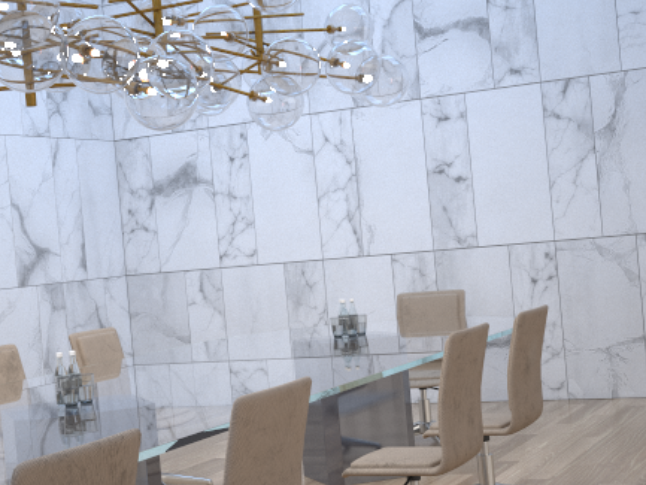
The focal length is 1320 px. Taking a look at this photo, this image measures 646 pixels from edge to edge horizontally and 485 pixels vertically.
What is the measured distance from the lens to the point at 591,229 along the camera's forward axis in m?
10.4

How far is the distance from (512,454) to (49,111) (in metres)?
5.25

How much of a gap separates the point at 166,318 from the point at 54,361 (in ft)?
4.28

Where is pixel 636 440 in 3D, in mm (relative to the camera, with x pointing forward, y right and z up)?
(8345, 1942, -1234)

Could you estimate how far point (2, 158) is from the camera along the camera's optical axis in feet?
34.8

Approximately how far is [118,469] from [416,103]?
8.10m

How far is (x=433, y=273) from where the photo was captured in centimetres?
1093

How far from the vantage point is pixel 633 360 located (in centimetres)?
1029

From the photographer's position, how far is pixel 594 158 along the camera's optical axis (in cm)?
1036

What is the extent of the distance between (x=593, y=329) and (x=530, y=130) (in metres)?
1.63

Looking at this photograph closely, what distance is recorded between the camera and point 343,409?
760 centimetres

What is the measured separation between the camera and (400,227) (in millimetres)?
11028

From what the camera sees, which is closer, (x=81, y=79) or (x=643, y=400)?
(x=81, y=79)

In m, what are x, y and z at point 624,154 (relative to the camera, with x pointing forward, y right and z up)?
(10.26, 2.30, 0.67)

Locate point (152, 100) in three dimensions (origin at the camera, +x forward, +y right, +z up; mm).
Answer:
(4830, -625, 520)

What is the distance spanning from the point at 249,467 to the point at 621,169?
23.2 feet

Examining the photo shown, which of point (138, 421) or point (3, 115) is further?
point (3, 115)

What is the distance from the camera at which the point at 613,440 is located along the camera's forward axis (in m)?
8.41

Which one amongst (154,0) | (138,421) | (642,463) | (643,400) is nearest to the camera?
(138,421)

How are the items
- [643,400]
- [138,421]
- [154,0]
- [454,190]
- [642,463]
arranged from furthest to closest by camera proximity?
1. [454,190]
2. [643,400]
3. [642,463]
4. [154,0]
5. [138,421]

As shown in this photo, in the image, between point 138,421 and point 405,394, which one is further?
point 405,394

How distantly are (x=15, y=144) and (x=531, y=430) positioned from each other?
15.7ft

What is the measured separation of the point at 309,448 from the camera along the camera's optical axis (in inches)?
310
